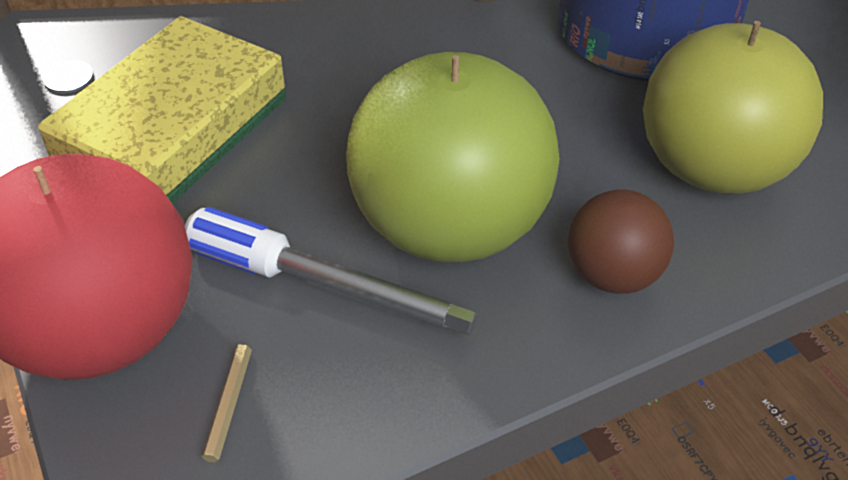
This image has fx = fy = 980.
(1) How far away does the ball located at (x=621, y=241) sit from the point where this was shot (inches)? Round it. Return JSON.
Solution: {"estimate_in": 14}
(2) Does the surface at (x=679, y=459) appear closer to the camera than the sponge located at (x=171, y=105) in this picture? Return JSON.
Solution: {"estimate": false}
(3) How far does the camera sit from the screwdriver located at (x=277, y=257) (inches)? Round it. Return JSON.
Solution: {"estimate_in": 15}
